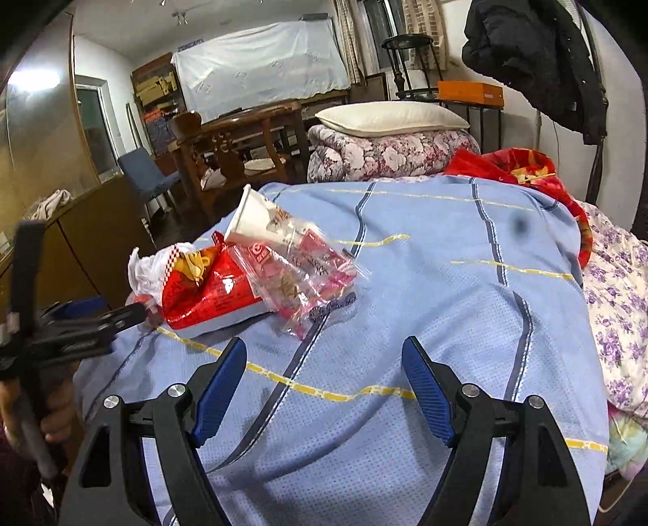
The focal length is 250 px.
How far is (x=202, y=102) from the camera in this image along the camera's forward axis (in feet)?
6.950

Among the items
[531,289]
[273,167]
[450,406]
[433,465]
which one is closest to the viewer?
[450,406]

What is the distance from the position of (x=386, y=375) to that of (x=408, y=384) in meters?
0.014

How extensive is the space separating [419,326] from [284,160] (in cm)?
105.4

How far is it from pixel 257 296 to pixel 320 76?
130.86 inches

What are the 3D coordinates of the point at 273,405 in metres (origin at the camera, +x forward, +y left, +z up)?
(0.134, 0.032, -0.078)

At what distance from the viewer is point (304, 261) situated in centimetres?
17.4

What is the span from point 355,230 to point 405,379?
0.591ft

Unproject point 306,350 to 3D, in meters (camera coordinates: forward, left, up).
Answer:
(0.163, 0.014, -0.050)

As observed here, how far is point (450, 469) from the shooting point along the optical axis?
42 millimetres

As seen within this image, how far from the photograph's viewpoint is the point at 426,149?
2.968ft

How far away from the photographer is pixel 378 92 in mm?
2072

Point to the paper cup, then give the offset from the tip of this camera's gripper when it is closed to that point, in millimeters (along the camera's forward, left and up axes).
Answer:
(259, 218), offset (52, 52, 80)

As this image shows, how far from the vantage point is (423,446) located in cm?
9.7

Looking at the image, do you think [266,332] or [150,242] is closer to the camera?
[266,332]

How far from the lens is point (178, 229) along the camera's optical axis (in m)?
1.888

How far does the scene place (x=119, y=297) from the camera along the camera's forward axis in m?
0.723

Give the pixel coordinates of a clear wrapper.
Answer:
(307, 275)
